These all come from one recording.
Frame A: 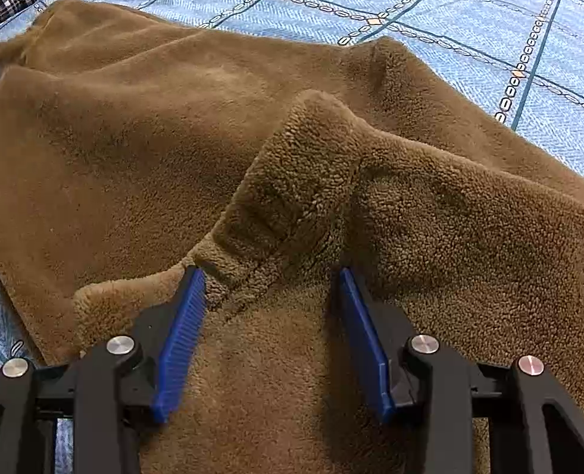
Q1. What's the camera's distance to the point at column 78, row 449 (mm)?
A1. roughly 48 millimeters

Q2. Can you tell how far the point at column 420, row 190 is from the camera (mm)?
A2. roughly 119 millimeters

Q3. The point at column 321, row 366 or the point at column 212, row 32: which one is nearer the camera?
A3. the point at column 321, row 366

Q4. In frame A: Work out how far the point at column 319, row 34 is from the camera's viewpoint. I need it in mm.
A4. roughly 258 millimeters

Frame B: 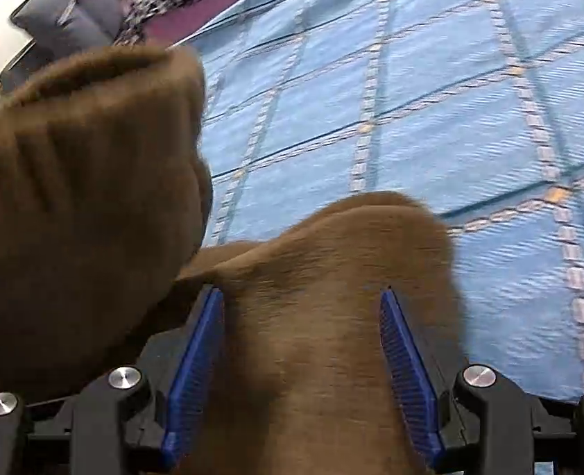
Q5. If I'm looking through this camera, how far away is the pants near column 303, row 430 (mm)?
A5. roughly 119 millimeters

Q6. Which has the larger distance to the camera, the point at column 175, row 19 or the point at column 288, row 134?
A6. the point at column 175, row 19

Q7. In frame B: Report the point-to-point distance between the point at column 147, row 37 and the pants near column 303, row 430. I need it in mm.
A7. roughly 1220 millimeters

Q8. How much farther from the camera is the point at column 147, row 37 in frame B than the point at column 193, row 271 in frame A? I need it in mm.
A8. 963 millimeters

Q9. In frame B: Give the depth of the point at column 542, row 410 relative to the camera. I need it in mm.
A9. roughly 72 millimeters

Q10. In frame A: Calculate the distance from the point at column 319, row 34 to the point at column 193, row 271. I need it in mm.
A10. roughly 228 millimeters

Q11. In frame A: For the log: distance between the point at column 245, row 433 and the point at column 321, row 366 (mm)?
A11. roughly 34 millimeters

